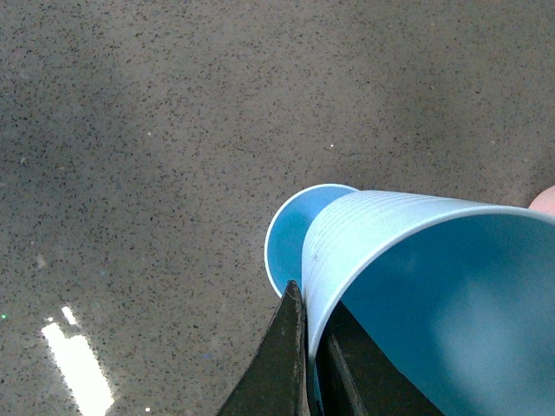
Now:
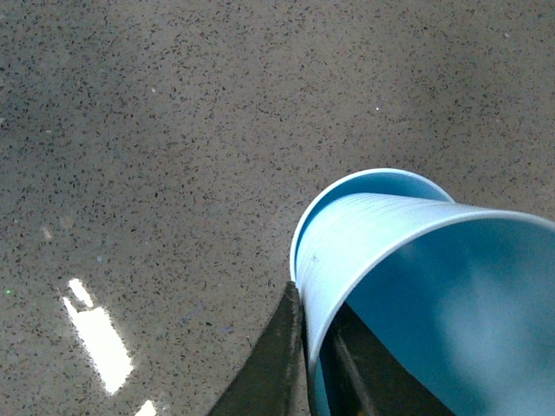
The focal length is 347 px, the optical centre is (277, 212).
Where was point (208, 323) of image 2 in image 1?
[195, 326]
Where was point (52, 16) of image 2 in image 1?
[68, 76]
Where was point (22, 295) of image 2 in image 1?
[35, 305]
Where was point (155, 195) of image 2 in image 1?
[150, 218]
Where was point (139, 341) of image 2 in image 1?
[135, 343]
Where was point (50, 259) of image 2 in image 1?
[61, 274]
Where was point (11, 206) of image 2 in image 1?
[29, 230]
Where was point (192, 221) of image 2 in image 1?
[181, 239]
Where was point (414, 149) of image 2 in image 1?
[363, 177]
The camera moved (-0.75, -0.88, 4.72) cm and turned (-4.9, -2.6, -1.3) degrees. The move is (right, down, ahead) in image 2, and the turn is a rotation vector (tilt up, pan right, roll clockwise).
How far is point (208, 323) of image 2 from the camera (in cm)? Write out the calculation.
Same point in image 1: (195, 326)
Lens distortion: small
Corrected for the turn = (195, 326) rotated by (4.9, 2.6, 1.3) degrees = (211, 291)
Parallax in y = 291 - 323 = -32 px
Pixels from centre = 291 - 212 = 79 px
Depth = (focal length · move down - pixels from centre · move ahead) / parallax = (347 · (-0.88) - 79 · 4.72) / (-32) = (-305.36 - 372.88) / (-32) = -678.24 / (-32) = 21.2 cm
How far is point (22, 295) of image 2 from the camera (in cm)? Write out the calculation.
Same point in image 1: (35, 305)
Lens distortion: small
Corrected for the turn = (35, 305) rotated by (4.9, 2.6, 1.3) degrees = (60, 267)
Parallax in x = 60 - 22 = 38 px
Pixels from centre = 60 - 277 = -217 px
Depth = (focal length · move right - pixels from centre · move ahead) / parallax = (347 · (-0.75) - (-217) · 4.72) / 38 = (-260.25 - (-1024.24)) / 38 = 763.99 / 38 = 20.1 cm
